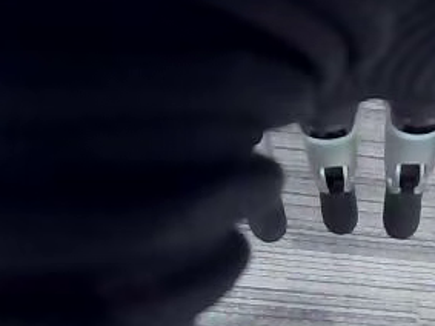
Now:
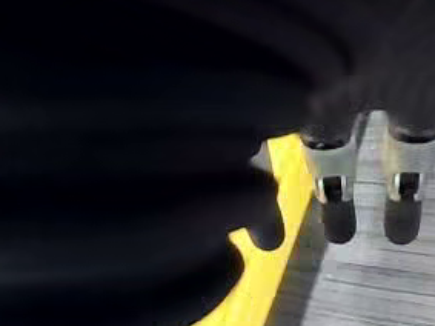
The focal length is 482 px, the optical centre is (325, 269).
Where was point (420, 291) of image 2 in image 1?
hidden
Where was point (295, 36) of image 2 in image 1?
on the gripper
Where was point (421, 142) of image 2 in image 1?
on the gripper
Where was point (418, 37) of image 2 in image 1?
on the gripper
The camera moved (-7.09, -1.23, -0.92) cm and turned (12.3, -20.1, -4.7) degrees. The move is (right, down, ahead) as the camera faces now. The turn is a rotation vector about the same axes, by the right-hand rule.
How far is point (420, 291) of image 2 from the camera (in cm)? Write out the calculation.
Same point in image 1: hidden, so can't triangulate
Estimated depth ≈ 60.1 cm
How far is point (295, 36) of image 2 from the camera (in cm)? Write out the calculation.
Same point in image 1: it moves with the camera, so can't triangulate
Estimated depth ≈ 6.2 cm
